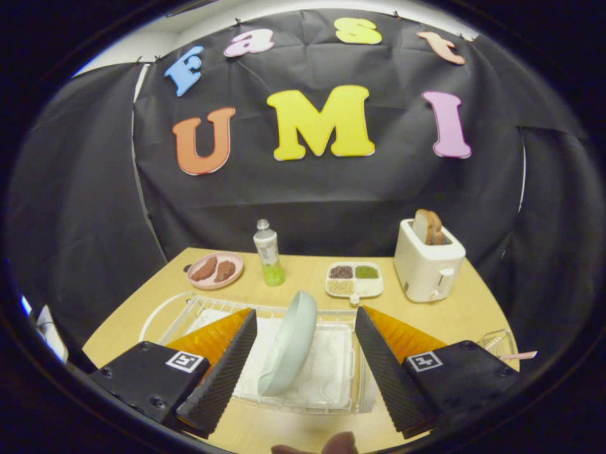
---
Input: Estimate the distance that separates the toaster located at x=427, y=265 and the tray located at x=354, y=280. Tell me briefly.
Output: Straight line: 0.211m.
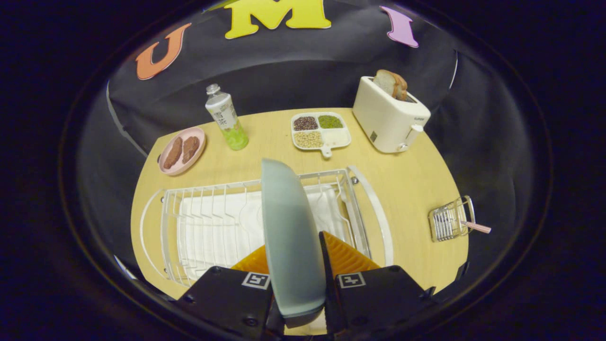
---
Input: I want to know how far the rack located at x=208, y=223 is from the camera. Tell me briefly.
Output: About 0.269m from the camera.
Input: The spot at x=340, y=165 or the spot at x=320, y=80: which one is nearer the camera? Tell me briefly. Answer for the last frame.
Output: That's the spot at x=340, y=165.
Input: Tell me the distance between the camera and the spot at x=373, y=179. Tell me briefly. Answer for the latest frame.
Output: Its depth is about 0.346m.
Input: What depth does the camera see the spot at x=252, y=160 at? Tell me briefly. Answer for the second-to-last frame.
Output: Roughly 0.690m.
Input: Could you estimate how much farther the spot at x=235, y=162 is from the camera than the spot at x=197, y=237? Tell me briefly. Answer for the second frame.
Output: About 0.121m further away.
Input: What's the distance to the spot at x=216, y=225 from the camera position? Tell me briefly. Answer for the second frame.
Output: It's roughly 0.266m from the lens.
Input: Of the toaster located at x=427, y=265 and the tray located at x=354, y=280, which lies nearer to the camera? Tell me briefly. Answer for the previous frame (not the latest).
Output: Should be the toaster.
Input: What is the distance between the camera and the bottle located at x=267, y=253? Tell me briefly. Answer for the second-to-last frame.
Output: Depth: 0.504m.
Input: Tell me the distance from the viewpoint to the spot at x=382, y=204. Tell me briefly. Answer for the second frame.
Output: Approximately 0.309m.
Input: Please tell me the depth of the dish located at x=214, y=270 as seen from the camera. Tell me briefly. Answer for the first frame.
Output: I'd say 0.610m.
